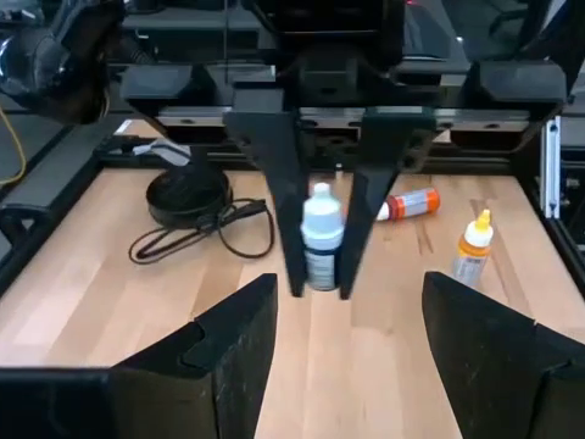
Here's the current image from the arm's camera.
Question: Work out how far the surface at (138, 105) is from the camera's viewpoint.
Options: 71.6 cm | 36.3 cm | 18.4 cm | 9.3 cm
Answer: 18.4 cm

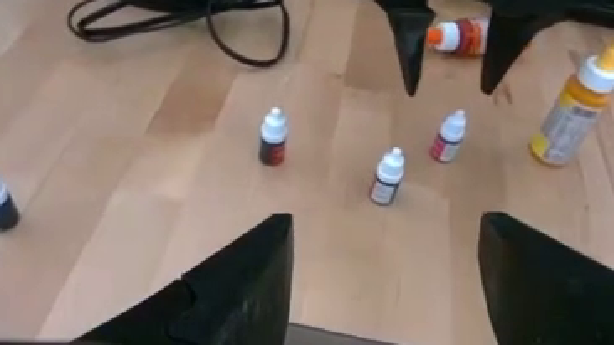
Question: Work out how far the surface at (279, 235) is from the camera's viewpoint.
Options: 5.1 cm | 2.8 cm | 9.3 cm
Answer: 9.3 cm

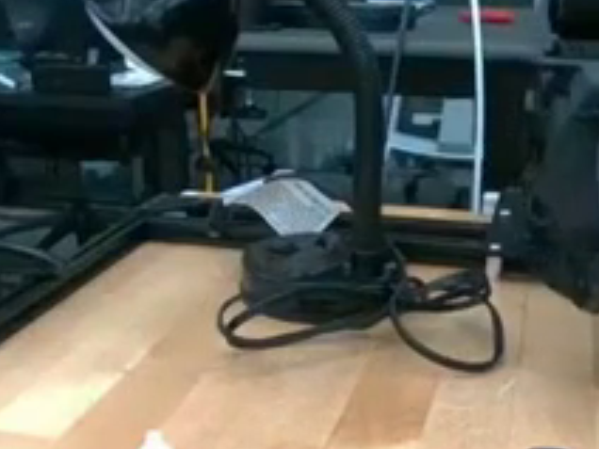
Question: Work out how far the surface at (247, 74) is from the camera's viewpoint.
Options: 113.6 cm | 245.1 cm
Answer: 113.6 cm

